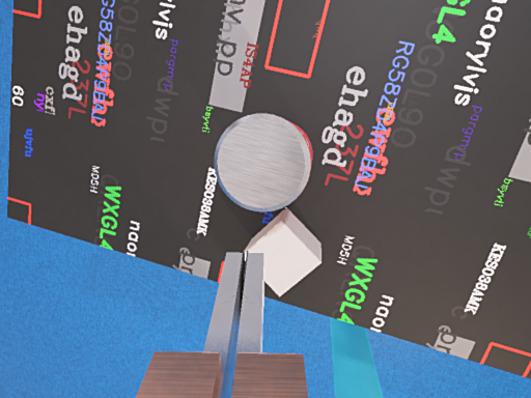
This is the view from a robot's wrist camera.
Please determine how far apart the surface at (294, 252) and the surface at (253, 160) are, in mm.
About 110 millimeters.
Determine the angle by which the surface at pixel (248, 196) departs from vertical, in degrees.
About 90 degrees.
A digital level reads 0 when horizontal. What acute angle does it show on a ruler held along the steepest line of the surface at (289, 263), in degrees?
About 0 degrees.
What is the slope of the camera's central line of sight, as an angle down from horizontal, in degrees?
About 75 degrees.
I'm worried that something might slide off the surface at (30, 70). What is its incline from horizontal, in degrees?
About 0 degrees.
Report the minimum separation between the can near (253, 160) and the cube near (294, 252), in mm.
About 21 millimeters.
